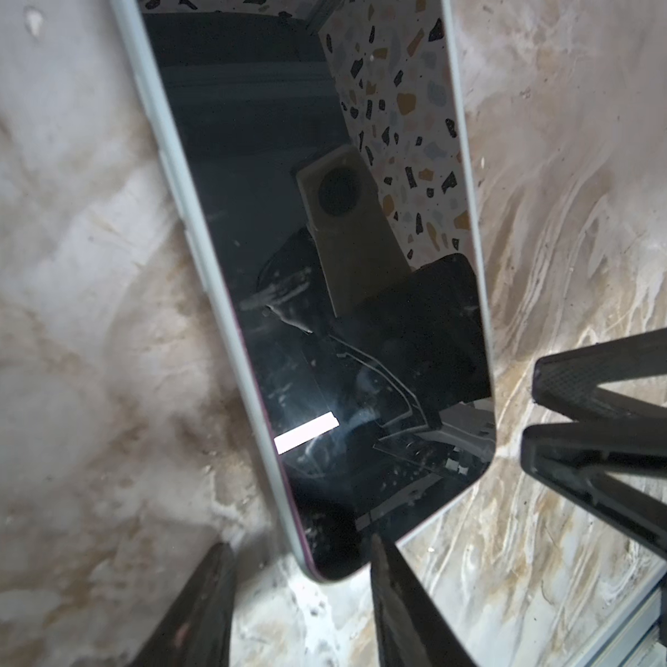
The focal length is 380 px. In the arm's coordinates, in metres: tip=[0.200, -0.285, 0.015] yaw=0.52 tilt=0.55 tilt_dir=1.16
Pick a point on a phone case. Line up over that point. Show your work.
Phone case: at (179, 173)
Going straight down, the gripper lands at: (295, 565)
Gap right in the image ≈ -0.024 m
Gap up in the image ≈ 0.085 m
Image right, in the arm's axes = (cos(yaw), sin(yaw)) = (cos(0.52), sin(0.52)) = (0.868, 0.497)
Image up, in the arm's axes = (-sin(yaw), cos(yaw)) = (-0.497, 0.868)
Move = gap right · image right + gap up · image up = -0.024 · (0.868, 0.497) + 0.085 · (-0.497, 0.868) = (-0.063, 0.062) m
Goal = tip + move = (0.200, -0.285) + (-0.063, 0.062) = (0.137, -0.223) m
Length of the move = √((-0.063)² + 0.062²) = 0.088 m
Lined up before the move (within 0.02 m)? 0.088 ≥ 0.02, so no
